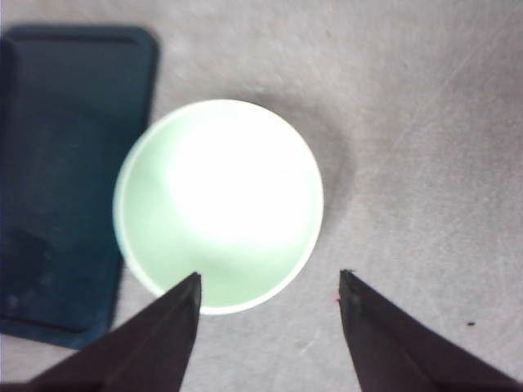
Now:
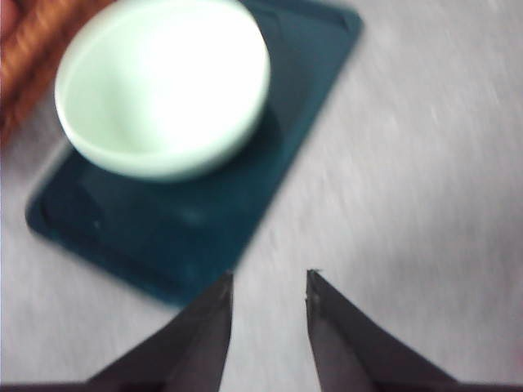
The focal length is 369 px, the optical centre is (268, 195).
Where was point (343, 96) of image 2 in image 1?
[158, 119]
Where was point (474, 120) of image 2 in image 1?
[266, 110]
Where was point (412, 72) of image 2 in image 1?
[208, 78]
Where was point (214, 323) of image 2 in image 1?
on the gripper
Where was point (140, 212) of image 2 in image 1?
[25, 276]
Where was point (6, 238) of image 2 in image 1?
out of view
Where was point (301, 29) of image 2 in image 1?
[103, 64]
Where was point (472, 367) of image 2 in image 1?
[301, 313]
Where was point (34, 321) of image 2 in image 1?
out of view
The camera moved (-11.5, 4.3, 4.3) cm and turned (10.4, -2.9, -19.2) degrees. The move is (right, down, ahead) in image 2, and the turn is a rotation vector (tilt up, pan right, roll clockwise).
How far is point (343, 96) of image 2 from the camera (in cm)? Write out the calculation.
Same point in image 1: (158, 119)
Lens distortion: small
Without the rotation = (158, 119) rotated by (-10.4, 2.9, 19.2) degrees = (199, 159)
Shift in x = 199 - 343 = -144 px
Pixels from centre = 199 - 268 = -69 px
Depth = (focal length * move right - pixels from centre * move ahead) / shift = (369 * (-11.5) - (-69) * 4.3) / (-144) = (-4243.5 - (-296.7)) / (-144) = -3946.8 / (-144) = 27.4 cm
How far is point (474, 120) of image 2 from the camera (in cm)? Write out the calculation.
Same point in image 1: (266, 110)
Lens distortion: small
Without the rotation = (266, 110) rotated by (-10.4, 2.9, 19.2) degrees = (301, 184)
Shift in x = 301 - 474 = -173 px
Pixels from centre = 301 - 268 = 33 px
Depth = (focal length * move right - pixels from centre * move ahead) / shift = (369 * (-11.5) - 33 * 4.3) / (-173) = (-4243.5 - 141.9) / (-173) = -4385.4 / (-173) = 25.3 cm
